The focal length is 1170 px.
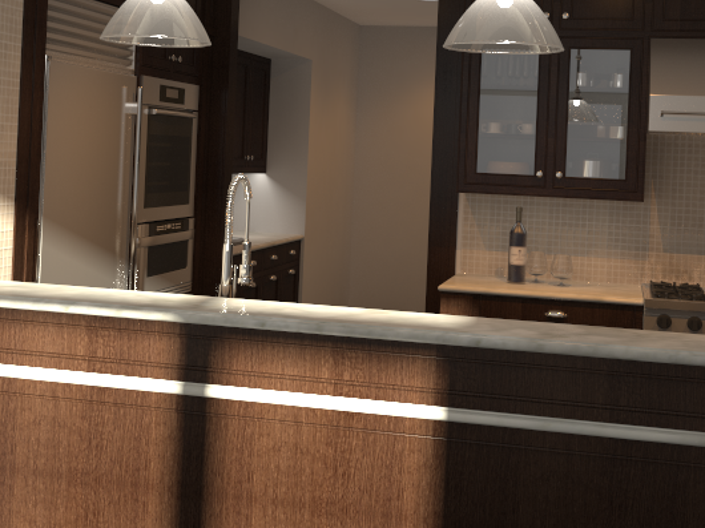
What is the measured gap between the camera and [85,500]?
3.15 meters

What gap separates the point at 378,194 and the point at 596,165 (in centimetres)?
426

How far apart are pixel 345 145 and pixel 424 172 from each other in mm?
740

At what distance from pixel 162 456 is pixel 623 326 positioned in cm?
294

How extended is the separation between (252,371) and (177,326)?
8.9 inches

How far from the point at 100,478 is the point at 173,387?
0.33 meters

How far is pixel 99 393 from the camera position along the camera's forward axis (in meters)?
3.11

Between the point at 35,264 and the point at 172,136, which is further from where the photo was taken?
the point at 172,136

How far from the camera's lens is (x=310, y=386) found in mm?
2981

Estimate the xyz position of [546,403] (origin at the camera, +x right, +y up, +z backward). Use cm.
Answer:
(46, -33, -286)

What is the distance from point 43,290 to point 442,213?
3227mm

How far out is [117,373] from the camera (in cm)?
310

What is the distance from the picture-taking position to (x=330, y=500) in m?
3.00

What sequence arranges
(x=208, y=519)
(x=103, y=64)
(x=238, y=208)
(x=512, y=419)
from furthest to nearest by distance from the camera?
(x=238, y=208), (x=103, y=64), (x=208, y=519), (x=512, y=419)

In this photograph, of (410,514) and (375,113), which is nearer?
(410,514)

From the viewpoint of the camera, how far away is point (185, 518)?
10.2 ft

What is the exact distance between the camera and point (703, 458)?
9.15 ft

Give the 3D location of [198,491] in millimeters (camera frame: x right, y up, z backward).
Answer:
(-396, -580, -3081)

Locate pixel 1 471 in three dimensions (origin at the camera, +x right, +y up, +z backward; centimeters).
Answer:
(-94, -55, -320)

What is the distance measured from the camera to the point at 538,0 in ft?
18.8

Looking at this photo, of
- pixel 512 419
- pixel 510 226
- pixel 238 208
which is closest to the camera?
pixel 512 419

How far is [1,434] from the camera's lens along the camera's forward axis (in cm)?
319

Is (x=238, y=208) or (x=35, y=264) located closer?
(x=35, y=264)
